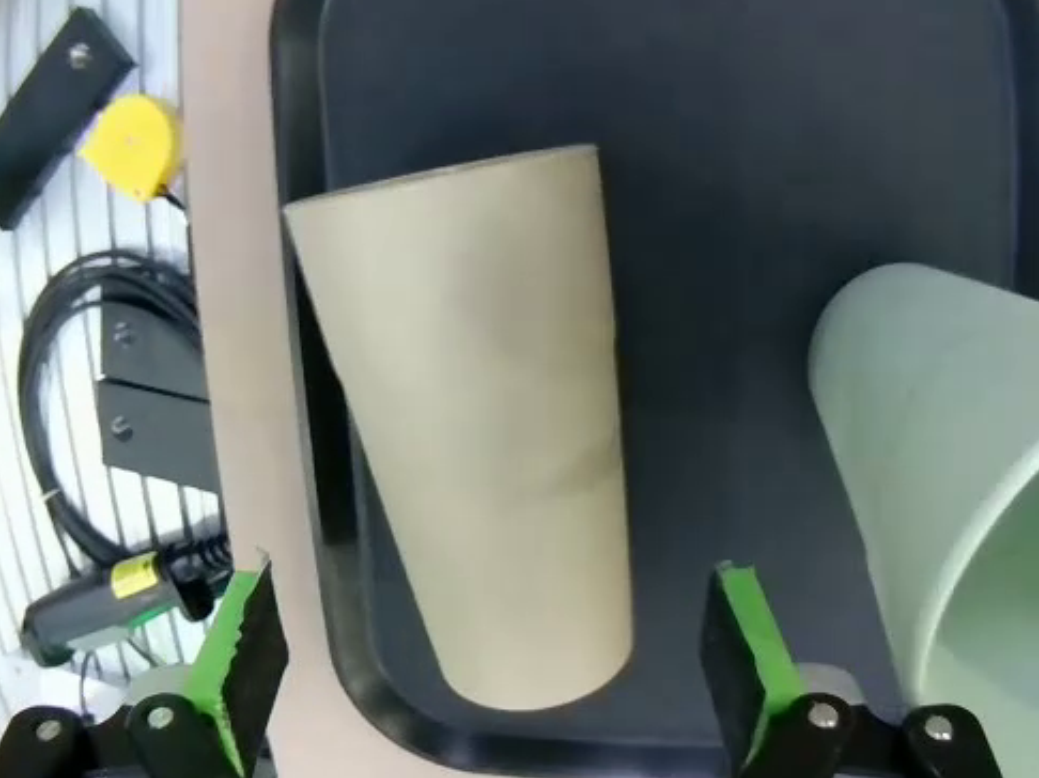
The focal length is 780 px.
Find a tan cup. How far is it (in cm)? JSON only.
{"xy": [484, 441], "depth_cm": 18.8}
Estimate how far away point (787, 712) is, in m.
0.093
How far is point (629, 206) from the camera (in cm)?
24.0
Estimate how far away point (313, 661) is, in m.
0.311
